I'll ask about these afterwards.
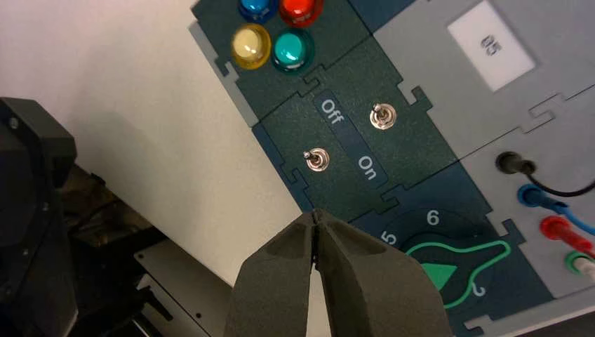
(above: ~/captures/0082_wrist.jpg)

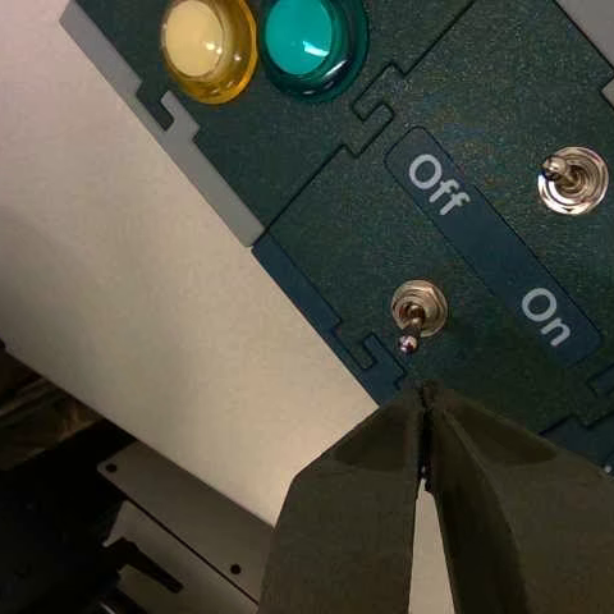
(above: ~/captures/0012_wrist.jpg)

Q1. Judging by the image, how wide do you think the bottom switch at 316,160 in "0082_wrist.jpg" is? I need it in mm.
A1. 17 millimeters

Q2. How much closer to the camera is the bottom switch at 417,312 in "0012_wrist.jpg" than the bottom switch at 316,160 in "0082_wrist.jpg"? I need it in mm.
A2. 59 millimeters

